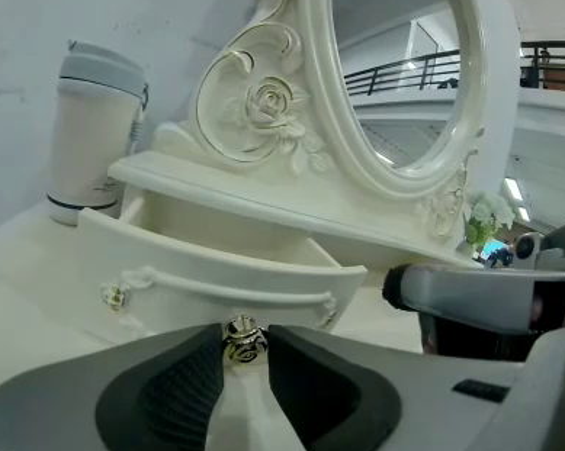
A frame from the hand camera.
Estimate how far from the lens the small metal knob near (244,342) is. -> 3.9 inches.
What distance separates the surface at (297,131) from the camera? -> 11.1 inches.
Estimate how far the surface at (368,154) lies from the small metal knob near (244,342) in the physical scene. -> 12.6 inches.
